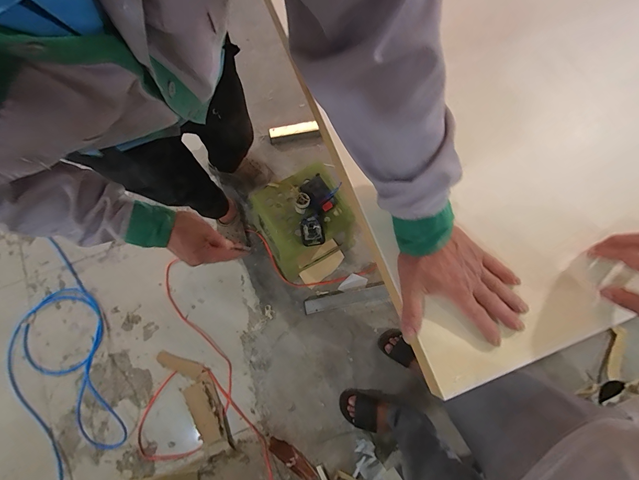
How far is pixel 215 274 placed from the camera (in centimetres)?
122.7

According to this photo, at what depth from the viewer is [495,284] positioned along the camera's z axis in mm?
398

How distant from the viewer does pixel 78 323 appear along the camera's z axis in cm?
117.8

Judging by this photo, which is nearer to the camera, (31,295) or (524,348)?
(524,348)

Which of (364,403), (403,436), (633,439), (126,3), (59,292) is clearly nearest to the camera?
(126,3)

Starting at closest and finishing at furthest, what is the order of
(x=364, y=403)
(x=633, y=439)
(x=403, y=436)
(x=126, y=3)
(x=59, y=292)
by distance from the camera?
1. (x=126, y=3)
2. (x=633, y=439)
3. (x=403, y=436)
4. (x=364, y=403)
5. (x=59, y=292)

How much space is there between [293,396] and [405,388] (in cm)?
40.6

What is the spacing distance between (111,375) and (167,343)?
0.22 m

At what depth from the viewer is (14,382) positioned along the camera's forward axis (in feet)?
3.67

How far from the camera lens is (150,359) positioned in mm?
1146

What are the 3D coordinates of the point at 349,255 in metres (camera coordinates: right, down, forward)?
(0.122, 0.063, 1.259)

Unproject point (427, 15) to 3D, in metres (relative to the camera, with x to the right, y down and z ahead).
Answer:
(0.079, -0.163, 0.229)

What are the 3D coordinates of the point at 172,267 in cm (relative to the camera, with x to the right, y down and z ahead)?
(-58.5, 11.0, 123.5)

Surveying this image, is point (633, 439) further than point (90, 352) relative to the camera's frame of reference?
No

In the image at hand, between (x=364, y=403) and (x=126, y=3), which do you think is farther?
(x=364, y=403)

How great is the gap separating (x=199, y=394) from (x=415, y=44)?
123.1 centimetres

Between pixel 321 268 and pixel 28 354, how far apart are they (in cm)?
114.5

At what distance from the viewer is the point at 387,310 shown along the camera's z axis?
121.5 centimetres

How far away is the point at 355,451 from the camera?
1.07 m

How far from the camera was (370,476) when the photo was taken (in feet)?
3.45

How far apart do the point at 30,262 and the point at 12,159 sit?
1403mm

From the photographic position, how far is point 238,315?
119.7cm

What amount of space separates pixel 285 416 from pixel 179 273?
66.5cm
